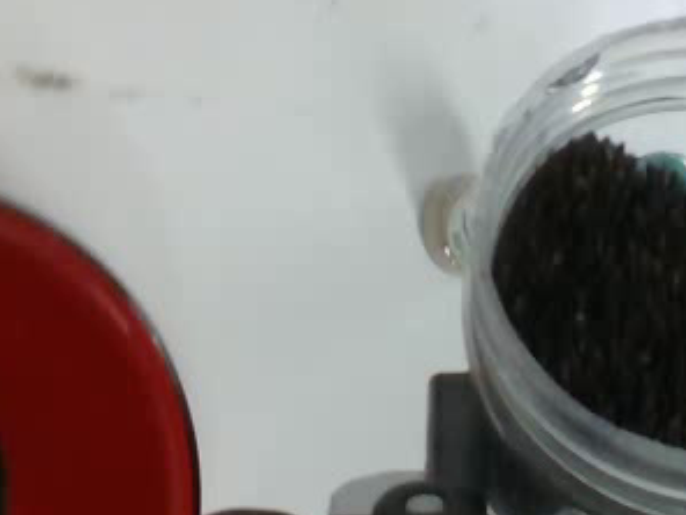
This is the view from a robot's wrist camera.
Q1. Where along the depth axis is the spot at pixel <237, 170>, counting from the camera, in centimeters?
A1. 46.7 cm.

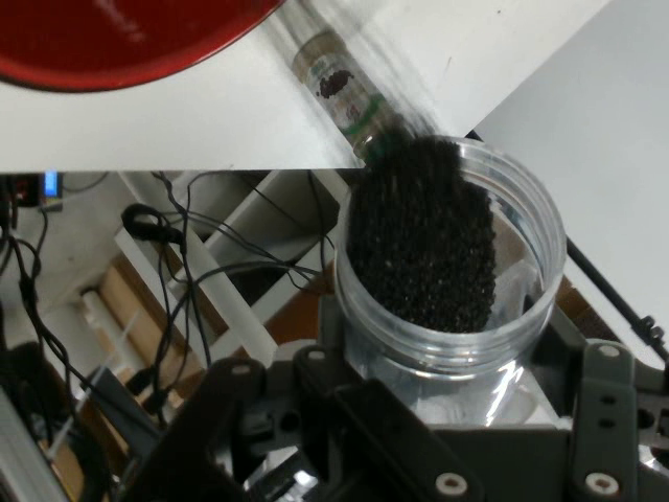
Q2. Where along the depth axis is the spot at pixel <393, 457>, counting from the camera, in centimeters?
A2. 10.0 cm.

